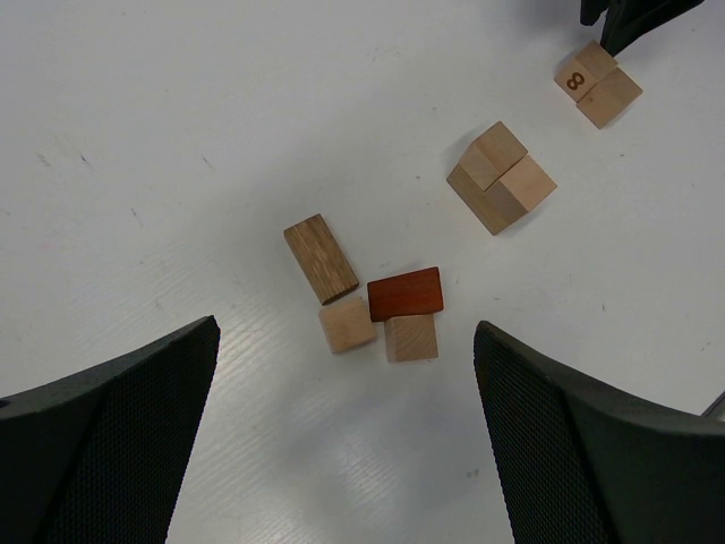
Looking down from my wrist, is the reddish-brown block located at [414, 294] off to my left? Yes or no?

no

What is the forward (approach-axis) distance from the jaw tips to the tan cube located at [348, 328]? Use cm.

approximately 7.7 centimeters

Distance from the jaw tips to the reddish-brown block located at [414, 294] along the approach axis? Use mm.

approximately 101 millimeters

